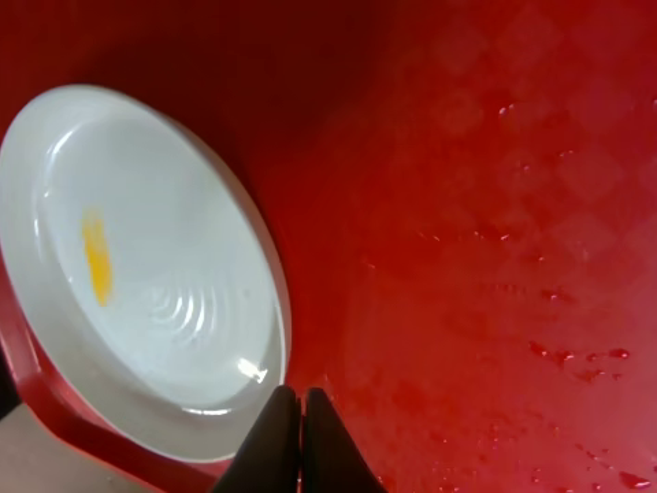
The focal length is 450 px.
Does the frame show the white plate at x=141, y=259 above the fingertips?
Yes.
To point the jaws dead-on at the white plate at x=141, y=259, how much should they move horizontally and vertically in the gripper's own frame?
Left 80mm and down 29mm.
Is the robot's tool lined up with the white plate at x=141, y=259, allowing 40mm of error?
No.
